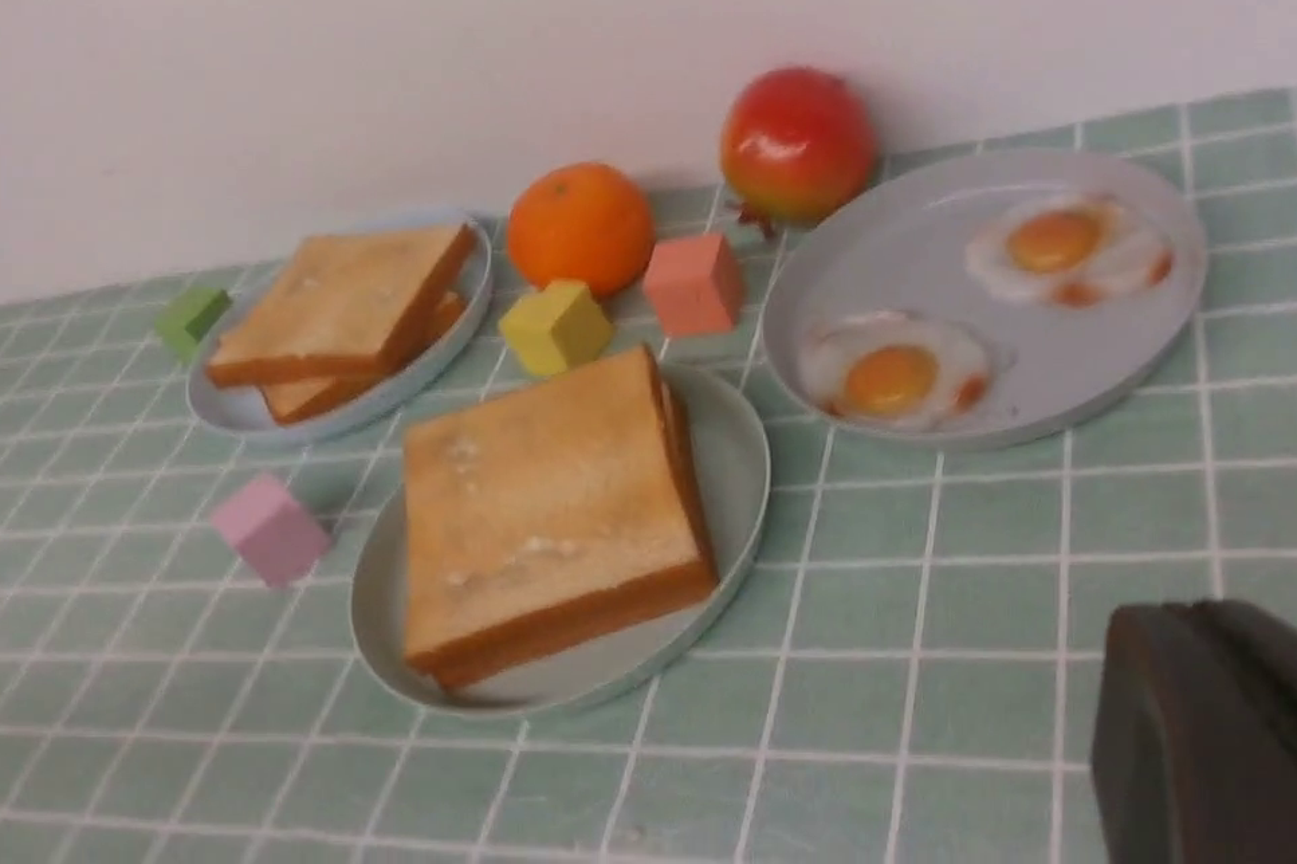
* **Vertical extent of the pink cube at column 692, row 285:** 34mm
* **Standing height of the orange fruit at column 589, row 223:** 57mm
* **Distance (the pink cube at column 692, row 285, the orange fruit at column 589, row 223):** 75mm
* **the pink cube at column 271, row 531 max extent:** 49mm
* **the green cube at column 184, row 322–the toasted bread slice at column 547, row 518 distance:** 357mm
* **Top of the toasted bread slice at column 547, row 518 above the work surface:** 51mm
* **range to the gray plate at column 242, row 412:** 676mm
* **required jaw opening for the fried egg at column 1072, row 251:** 88mm
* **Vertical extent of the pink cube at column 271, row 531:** 35mm
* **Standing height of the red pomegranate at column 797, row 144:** 73mm
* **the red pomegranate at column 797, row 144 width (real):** 75mm
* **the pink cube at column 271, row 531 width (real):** 34mm
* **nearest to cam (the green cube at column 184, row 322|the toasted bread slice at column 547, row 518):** The toasted bread slice
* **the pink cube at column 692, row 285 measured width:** 49mm
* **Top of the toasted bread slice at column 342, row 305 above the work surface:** 36mm
